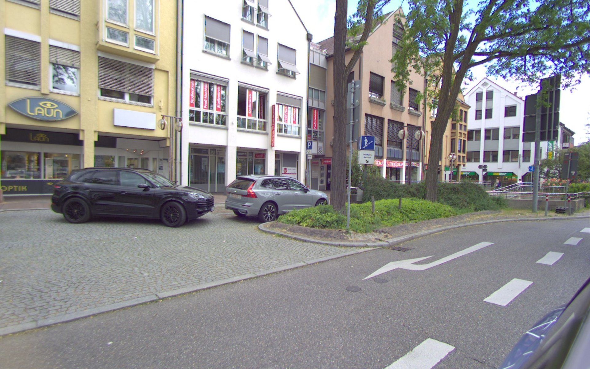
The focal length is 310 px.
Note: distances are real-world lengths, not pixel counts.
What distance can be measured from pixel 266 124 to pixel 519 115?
42992 millimetres

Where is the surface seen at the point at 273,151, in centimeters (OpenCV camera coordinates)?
(-124, -198, 2144)

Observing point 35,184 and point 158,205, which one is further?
point 35,184

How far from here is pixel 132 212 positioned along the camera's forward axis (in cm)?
932

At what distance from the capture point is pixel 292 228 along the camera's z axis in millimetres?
8479

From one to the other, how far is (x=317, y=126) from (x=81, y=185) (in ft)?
63.7

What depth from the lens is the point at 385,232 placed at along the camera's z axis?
8.05m

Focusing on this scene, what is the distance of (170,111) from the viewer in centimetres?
1673

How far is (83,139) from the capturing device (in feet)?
46.8

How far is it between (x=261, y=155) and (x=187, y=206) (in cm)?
1331

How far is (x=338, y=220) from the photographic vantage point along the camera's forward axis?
845cm

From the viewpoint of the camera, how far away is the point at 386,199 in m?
12.6

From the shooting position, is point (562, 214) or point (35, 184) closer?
point (562, 214)

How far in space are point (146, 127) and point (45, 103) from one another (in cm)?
412

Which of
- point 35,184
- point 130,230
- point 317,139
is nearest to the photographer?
point 130,230

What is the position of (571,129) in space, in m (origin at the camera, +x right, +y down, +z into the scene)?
(49.88, -8.73, 54.30)

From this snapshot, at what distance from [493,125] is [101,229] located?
54215 millimetres

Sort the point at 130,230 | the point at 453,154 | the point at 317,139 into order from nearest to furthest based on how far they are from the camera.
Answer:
1. the point at 130,230
2. the point at 317,139
3. the point at 453,154

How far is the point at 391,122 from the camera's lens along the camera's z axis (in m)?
29.4

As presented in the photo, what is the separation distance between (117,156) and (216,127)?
5.76m

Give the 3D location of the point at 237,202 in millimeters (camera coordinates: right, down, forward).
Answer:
(-1872, 739, 10761)

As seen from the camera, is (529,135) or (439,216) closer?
(439,216)

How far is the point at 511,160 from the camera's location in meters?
45.7
